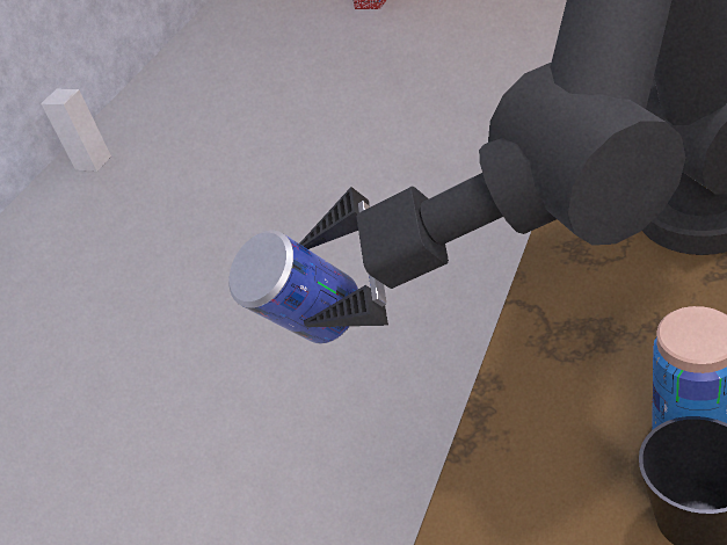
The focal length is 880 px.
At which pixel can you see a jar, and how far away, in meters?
(693,365), 0.695 meters

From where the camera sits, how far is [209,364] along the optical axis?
2239mm

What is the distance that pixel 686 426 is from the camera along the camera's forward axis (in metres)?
0.722

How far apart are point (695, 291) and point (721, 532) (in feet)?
1.017

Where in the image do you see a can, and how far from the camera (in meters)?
[288,284], 0.757 meters

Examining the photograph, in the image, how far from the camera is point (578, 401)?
853 mm

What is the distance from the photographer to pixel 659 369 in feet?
2.387

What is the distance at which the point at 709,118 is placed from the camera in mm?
865

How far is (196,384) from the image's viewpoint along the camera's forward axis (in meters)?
2.197

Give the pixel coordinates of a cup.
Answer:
(690, 480)

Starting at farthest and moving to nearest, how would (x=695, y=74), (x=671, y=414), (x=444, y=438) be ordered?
(x=444, y=438), (x=695, y=74), (x=671, y=414)

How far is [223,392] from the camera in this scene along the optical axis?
2157 millimetres

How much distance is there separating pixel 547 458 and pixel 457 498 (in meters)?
0.092

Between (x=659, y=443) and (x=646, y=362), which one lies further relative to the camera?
(x=646, y=362)

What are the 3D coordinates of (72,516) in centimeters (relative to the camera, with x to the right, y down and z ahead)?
(-65.4, 54.8, 197.1)

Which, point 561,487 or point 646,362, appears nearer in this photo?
point 561,487

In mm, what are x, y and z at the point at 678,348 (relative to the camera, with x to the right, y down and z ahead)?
(253, 61, 705)

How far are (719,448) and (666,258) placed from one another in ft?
0.984

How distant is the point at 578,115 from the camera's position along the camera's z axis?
644mm

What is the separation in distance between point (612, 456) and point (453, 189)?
0.951 ft
